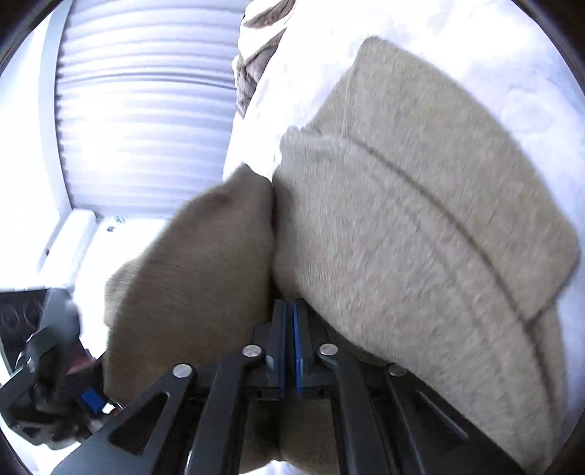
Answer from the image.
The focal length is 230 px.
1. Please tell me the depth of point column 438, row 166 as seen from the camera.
It's 6.8 cm away.
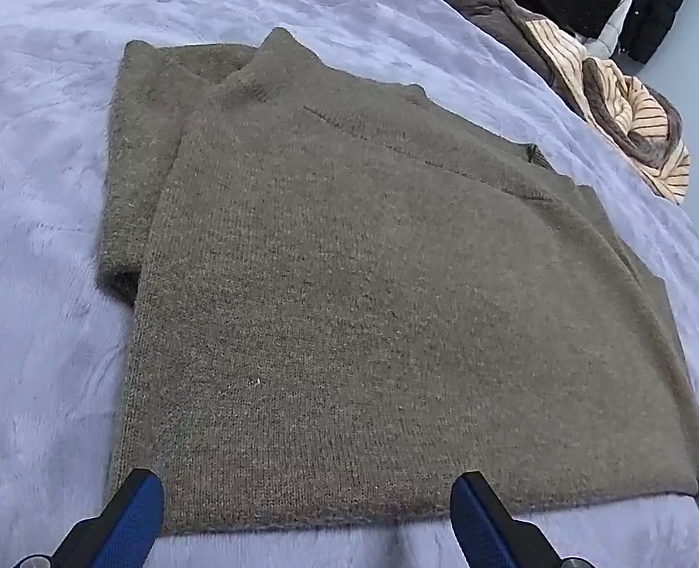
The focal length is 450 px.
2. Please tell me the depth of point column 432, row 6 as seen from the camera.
It's 53.2 cm away.
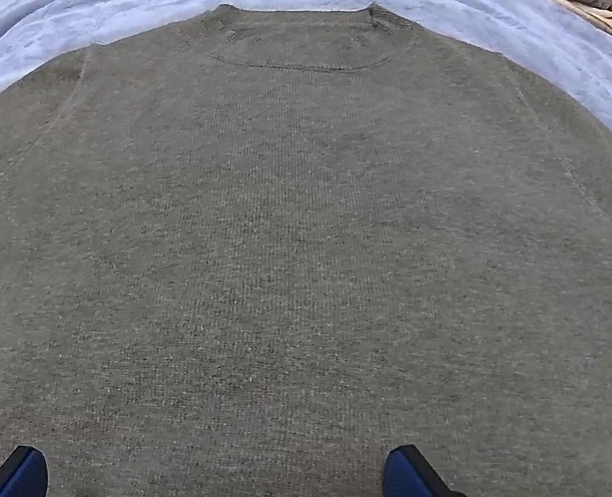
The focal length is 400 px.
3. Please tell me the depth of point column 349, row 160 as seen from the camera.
It's 21.2 cm away.
